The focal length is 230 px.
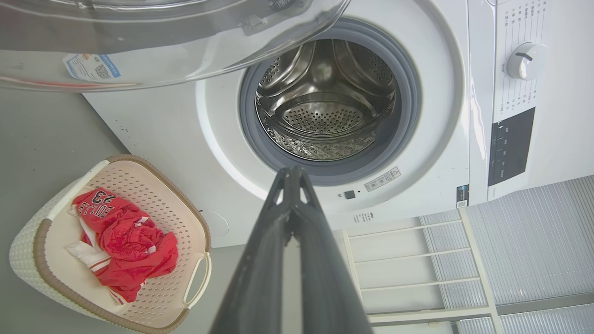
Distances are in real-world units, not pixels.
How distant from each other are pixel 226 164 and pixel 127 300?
0.34 m

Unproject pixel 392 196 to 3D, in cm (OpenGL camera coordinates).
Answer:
(21.9, -6.9, -53.4)

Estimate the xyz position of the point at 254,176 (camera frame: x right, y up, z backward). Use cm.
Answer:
(-10.3, -2.4, -56.2)

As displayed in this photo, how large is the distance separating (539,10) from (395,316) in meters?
1.74

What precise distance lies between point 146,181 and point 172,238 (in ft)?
0.50

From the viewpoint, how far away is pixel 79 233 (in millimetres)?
419

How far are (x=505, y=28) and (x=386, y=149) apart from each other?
268mm

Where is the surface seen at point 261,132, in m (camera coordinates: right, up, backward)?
(-0.080, 0.077, -0.514)

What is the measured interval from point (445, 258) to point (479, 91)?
1484mm

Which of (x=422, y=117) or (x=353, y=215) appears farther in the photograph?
(x=353, y=215)

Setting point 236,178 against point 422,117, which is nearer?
point 422,117

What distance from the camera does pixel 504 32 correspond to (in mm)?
330

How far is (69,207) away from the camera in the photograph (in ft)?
1.36

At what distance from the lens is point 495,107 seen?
400mm

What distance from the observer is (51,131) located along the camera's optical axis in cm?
42.3

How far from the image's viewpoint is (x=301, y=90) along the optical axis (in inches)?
32.30

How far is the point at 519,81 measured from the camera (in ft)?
1.23

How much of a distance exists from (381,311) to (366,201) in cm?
145.3

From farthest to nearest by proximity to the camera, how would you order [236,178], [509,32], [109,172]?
[236,178] > [109,172] > [509,32]

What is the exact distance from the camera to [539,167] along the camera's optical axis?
1.593 ft

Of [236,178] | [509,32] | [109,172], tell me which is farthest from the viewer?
[236,178]

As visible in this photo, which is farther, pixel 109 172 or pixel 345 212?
pixel 345 212

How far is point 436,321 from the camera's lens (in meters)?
1.42
